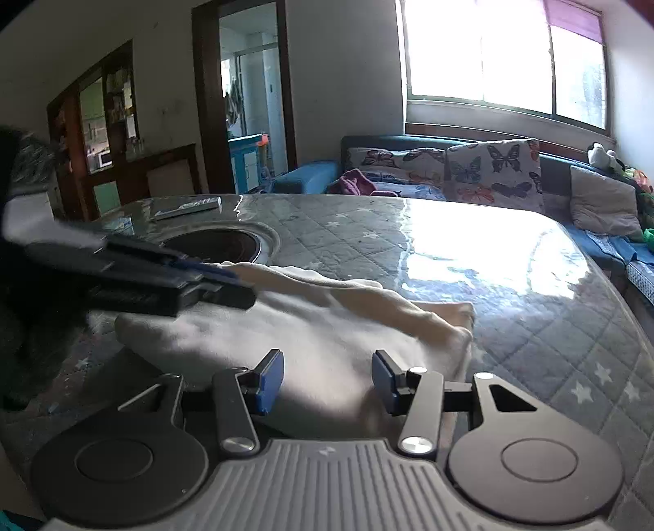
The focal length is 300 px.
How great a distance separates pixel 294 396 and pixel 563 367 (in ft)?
0.706

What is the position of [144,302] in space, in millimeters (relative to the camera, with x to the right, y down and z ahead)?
(-86, 10, 122)

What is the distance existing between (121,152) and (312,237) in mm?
3052

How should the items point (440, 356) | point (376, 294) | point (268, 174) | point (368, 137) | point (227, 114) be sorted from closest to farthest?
point (440, 356) < point (376, 294) < point (368, 137) < point (227, 114) < point (268, 174)

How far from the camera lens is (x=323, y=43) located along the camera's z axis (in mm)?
1563

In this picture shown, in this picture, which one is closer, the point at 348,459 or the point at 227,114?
the point at 348,459

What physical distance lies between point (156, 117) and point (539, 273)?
2.822 m

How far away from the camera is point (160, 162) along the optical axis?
2093 mm

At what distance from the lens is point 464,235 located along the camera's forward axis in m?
0.419

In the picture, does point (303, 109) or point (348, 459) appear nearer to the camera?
point (348, 459)

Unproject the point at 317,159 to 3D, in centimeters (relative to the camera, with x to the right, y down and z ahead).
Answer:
(-7.4, -86.5, 200.7)

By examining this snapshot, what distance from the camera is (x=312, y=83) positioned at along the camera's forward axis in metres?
1.736

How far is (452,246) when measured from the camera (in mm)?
388

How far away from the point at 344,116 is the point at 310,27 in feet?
2.378

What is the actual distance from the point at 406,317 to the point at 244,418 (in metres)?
0.178

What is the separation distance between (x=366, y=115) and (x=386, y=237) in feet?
5.639

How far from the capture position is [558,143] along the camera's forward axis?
6.044ft

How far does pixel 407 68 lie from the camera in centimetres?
206.7

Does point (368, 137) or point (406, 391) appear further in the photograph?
point (368, 137)

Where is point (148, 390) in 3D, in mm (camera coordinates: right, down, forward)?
(-55, 33, 77)

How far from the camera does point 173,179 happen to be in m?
2.269

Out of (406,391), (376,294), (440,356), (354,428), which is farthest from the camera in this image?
(376,294)

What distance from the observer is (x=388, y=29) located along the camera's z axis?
4.660ft
